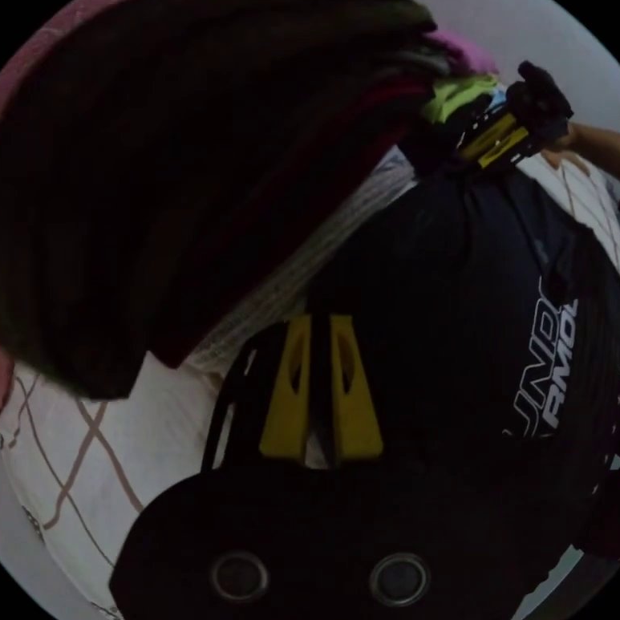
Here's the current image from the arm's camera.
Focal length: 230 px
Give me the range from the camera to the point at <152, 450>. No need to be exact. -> 18 cm
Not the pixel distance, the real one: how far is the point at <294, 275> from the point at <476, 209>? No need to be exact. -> 27 cm
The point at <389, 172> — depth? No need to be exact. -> 22 cm
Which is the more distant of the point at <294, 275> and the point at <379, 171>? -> the point at <379, 171>
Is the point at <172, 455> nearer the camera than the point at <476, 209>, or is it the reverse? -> the point at <172, 455>
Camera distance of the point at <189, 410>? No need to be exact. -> 19 cm
